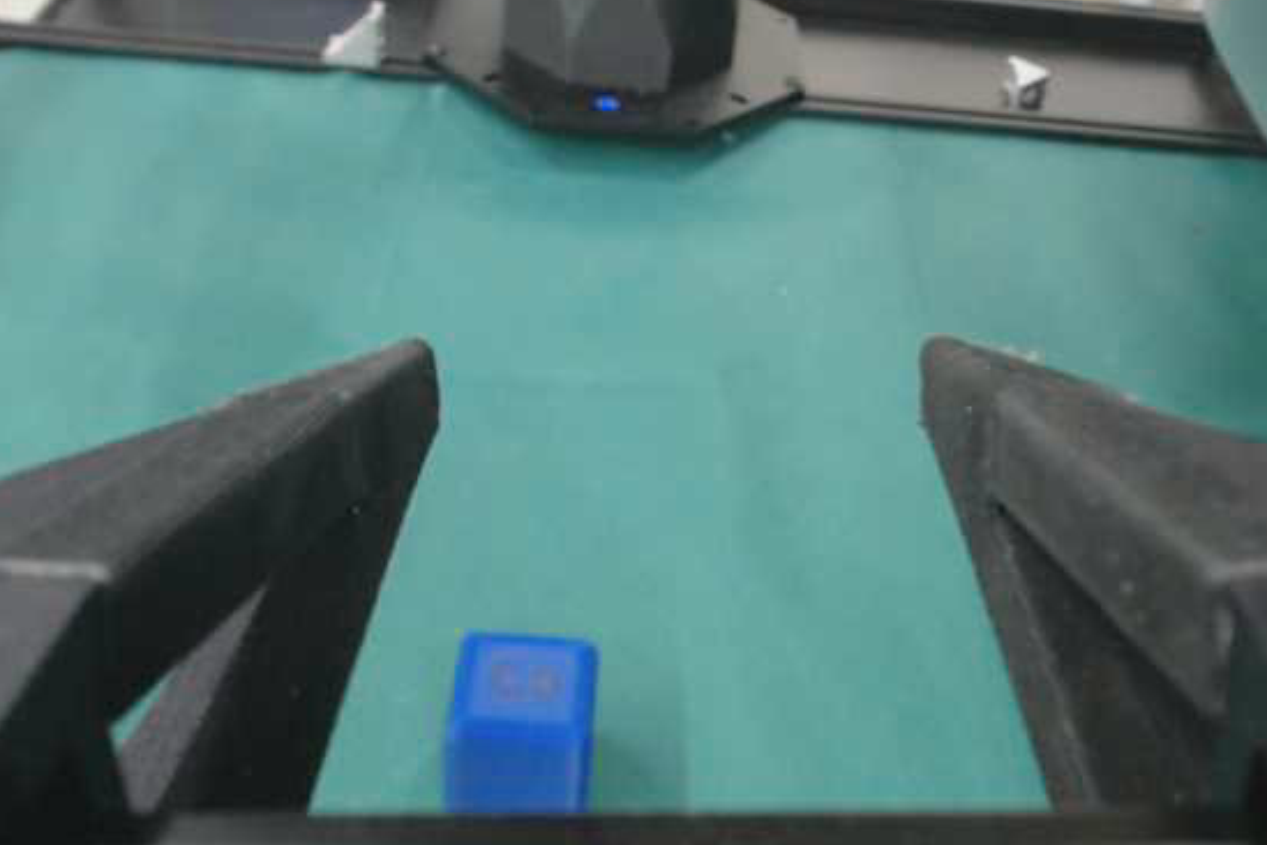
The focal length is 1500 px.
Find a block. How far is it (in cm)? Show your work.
Pixel: (522, 723)
Opposite edges: (448, 720), (590, 728)
Size in pixels = sqrt((590 - 448)^2 + (728 - 720)^2) = 142 px
Physical size: about 3.8 cm
Distance from the camera = focal length * physical size / size in pixels = 1500 * 3.8 / 142 = 40.1 cm
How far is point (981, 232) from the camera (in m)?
0.703
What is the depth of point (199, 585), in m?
0.100
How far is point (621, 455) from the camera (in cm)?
55.5
